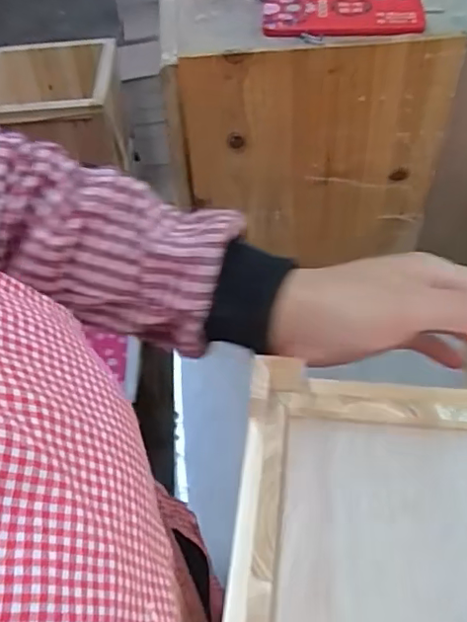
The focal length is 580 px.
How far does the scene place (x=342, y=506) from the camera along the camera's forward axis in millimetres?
293

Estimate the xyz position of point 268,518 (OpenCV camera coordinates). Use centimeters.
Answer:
(1.6, 9.8, 28.0)

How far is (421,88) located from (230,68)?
0.651 feet

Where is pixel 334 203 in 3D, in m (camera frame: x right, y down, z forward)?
(0.123, -0.132, 0.701)

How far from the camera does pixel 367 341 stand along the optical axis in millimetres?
308

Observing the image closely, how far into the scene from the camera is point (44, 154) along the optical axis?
1.071 ft

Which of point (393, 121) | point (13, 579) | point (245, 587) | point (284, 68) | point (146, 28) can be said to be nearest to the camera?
point (13, 579)

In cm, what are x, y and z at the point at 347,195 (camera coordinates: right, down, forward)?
(13.7, -14.0, 69.1)

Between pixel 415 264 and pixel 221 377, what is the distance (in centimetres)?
44.1

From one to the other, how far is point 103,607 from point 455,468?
0.20m

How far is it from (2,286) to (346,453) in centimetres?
19.3

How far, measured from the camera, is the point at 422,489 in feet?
0.98

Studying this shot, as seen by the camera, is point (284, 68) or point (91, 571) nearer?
point (91, 571)

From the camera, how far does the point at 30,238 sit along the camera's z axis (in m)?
0.31

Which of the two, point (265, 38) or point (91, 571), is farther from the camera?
point (265, 38)

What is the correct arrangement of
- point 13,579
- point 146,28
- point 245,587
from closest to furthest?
1. point 13,579
2. point 245,587
3. point 146,28

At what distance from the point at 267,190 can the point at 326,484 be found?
1.483ft

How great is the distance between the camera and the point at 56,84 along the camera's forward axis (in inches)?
46.60

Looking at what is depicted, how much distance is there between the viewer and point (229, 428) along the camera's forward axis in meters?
0.72

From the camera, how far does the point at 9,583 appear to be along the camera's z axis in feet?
0.49

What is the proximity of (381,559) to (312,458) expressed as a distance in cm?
5.5

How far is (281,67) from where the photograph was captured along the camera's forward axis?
0.56 m
